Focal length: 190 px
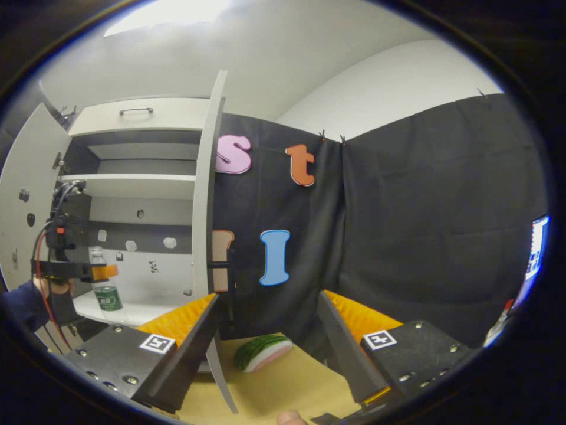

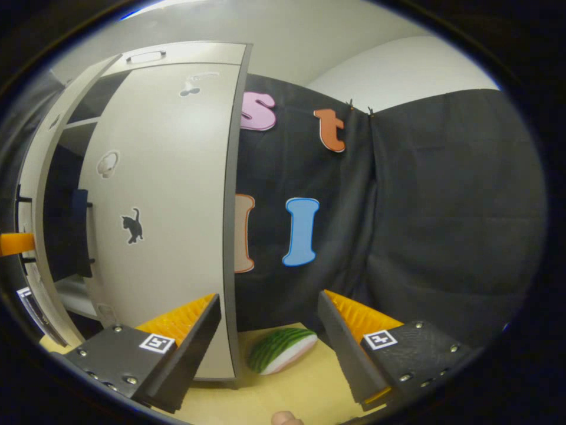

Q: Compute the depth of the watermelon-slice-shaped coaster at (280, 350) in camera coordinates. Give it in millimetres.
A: Seen from the camera, the watermelon-slice-shaped coaster at (280, 350) lies at a depth of 409 mm.
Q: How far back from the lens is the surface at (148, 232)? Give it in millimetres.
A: The surface at (148, 232) is at a depth of 225 mm.
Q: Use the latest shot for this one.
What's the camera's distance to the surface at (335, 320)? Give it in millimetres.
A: The surface at (335, 320) is at a depth of 103 mm.
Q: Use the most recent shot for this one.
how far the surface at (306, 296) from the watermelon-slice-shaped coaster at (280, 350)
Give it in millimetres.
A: The direct distance between the surface at (306, 296) and the watermelon-slice-shaped coaster at (280, 350) works out to 395 mm.
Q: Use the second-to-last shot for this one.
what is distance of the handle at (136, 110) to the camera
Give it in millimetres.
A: The handle at (136, 110) has a depth from the camera of 374 mm.
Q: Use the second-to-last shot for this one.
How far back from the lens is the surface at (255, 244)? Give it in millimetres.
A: The range from the camera to the surface at (255, 244) is 868 mm.
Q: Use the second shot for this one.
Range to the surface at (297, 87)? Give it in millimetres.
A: The depth of the surface at (297, 87) is 823 mm.
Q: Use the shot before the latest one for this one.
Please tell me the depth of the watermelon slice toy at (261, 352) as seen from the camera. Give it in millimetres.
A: Seen from the camera, the watermelon slice toy at (261, 352) lies at a depth of 540 mm.
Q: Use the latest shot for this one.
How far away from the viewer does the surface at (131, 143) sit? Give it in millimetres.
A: From the lens, the surface at (131, 143) is about 214 mm away.
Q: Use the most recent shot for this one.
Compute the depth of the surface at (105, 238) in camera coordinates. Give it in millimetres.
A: Seen from the camera, the surface at (105, 238) lies at a depth of 191 mm.
